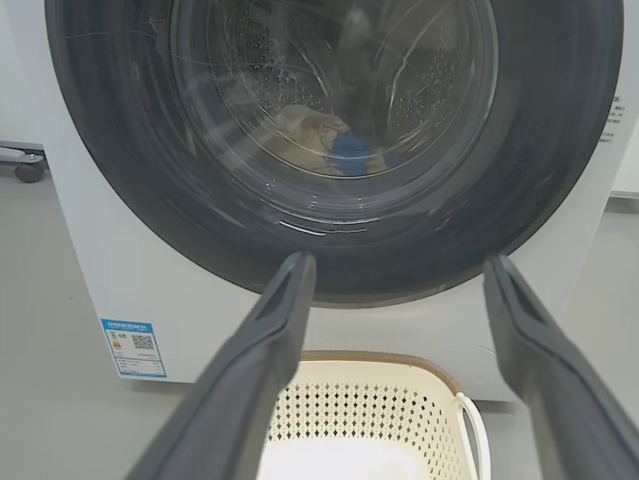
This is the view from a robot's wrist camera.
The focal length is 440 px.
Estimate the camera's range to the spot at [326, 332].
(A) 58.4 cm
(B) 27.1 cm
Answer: A
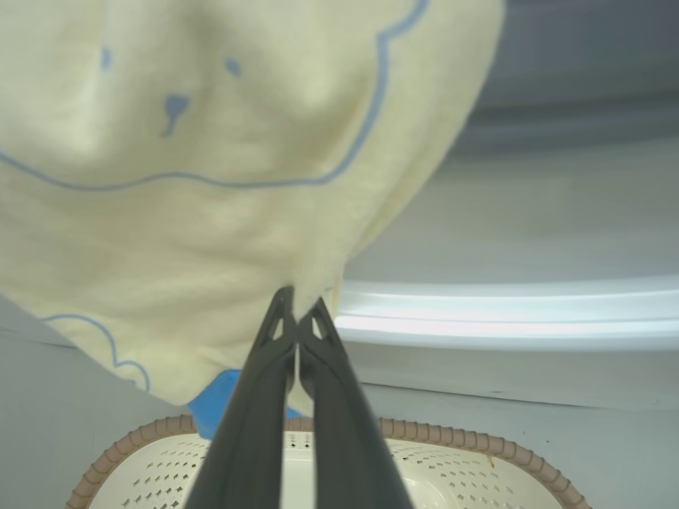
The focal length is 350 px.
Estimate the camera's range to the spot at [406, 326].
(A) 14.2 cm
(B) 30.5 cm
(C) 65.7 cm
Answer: A
